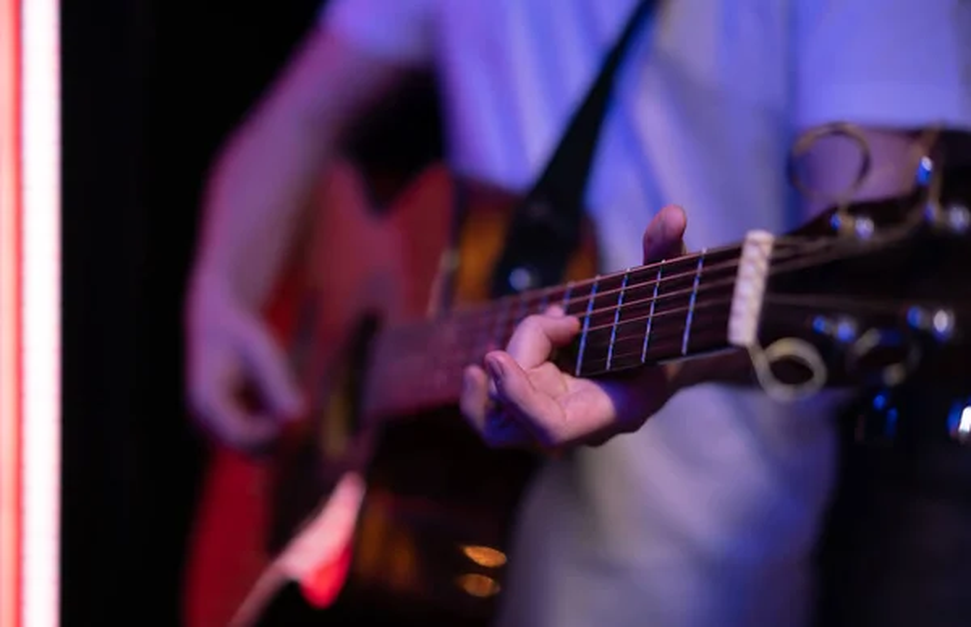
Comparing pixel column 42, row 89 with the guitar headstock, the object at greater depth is pixel column 42, row 89.
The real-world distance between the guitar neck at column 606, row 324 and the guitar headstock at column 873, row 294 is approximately 11.9 cm.
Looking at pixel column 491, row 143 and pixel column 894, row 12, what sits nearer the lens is pixel column 894, row 12.
